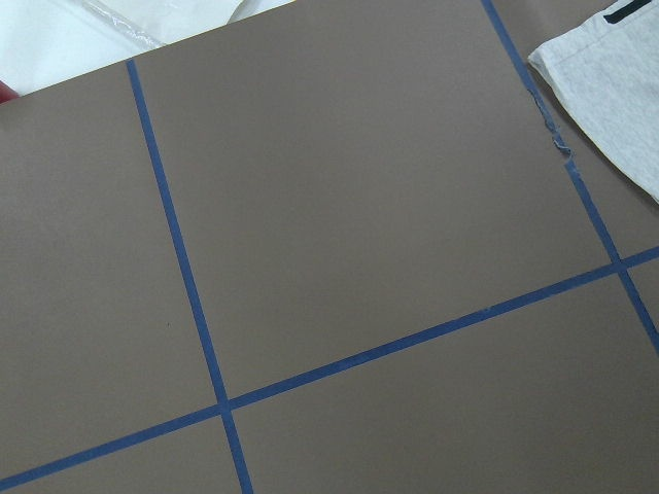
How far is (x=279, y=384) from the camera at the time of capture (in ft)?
1.501

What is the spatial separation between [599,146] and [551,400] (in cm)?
25.8

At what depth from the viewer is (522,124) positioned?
499mm

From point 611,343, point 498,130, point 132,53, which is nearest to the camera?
point 611,343

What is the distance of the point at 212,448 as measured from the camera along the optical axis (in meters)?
0.449

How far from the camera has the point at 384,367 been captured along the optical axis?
0.454m

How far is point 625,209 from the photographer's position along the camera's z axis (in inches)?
18.58

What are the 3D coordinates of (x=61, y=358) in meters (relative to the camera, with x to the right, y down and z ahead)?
(-0.268, 0.109, 0.477)

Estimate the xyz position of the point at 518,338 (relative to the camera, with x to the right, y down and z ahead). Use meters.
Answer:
(0.178, 0.083, 0.452)

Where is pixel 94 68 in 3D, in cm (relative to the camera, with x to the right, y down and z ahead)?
(-32.2, -24.8, 65.2)

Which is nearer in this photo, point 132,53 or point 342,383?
point 342,383

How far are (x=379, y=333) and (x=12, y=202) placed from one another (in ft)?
1.373

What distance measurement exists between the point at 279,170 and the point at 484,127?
219 millimetres

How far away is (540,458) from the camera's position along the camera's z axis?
427 millimetres

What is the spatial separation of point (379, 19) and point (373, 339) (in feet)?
1.164

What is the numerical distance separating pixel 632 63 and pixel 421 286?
1.088 feet

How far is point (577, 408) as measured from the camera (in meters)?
0.434

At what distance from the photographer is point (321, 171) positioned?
503 mm

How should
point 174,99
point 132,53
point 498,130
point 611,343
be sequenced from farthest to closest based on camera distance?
point 132,53 > point 174,99 > point 498,130 > point 611,343

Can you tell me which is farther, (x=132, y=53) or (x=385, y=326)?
(x=132, y=53)

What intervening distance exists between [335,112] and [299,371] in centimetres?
27.3

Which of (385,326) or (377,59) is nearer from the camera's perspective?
(385,326)

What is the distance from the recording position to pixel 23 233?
510mm
